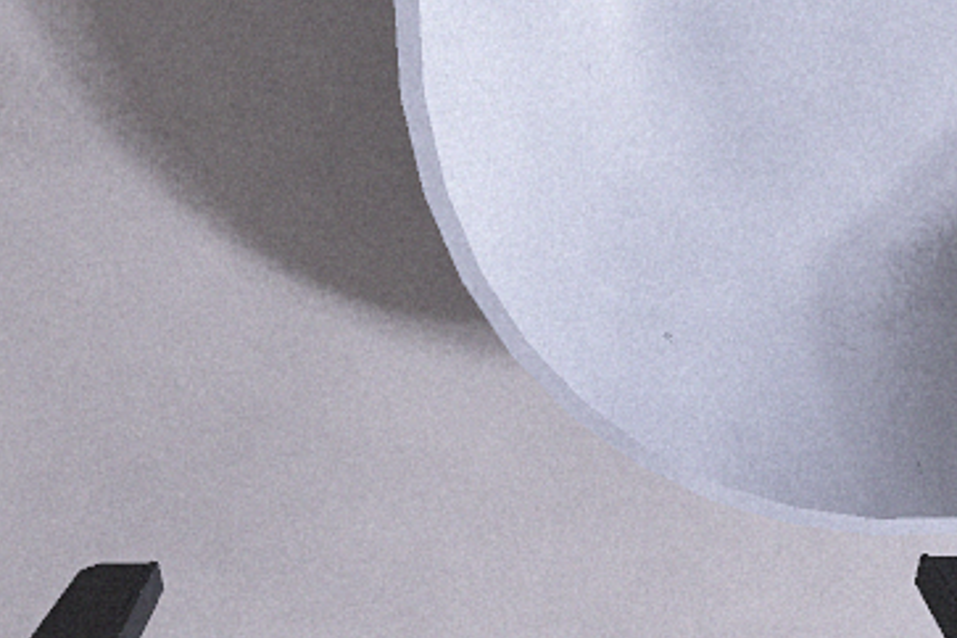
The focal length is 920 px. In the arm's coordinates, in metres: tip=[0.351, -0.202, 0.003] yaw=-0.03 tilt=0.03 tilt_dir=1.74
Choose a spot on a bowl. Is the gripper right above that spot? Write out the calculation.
Bowl: at (823, 130)
Going straight down, the gripper lands at: (534, 305)
Gap right in the image ≈ 0.047 m
Gap up in the image ≈ 0.032 m
Image right, in the arm's axes = (cos(yaw), sin(yaw)) = (cos(-0.03), sin(-0.03)) = (1.000, -0.030)
Image up, in the arm's axes = (-sin(yaw), cos(yaw)) = (0.030, 1.000)
Move = gap right * image right + gap up * image up = 0.047 * (1.000, -0.030) + 0.032 * (0.030, 1.000) = (0.048, 0.031) m
New position = tip + move = (0.351, -0.202) + (0.048, 0.031) = (0.399, -0.171) m
Length of the move = sqrt(0.048^2 + 0.031^2) = 0.057 m
Lined up (within 0.02 m)? 0.057 >= 0.02, so no
